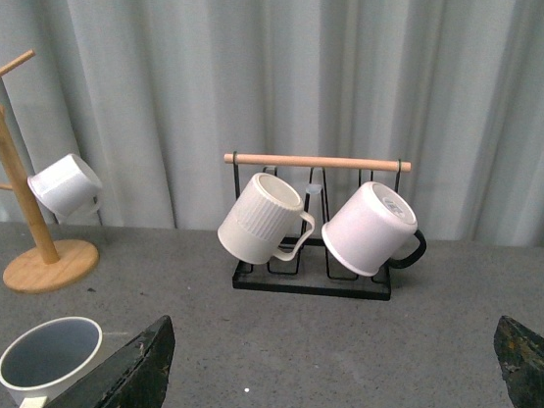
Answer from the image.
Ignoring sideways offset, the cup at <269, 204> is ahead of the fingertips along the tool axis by 0.35 metres.
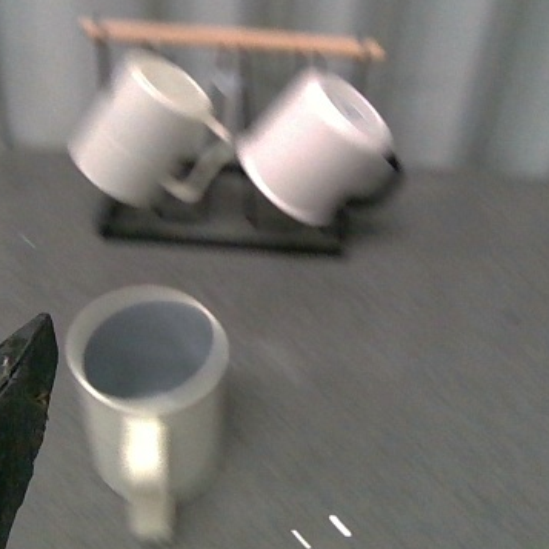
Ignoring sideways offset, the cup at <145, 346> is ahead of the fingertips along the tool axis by 0.21 metres.
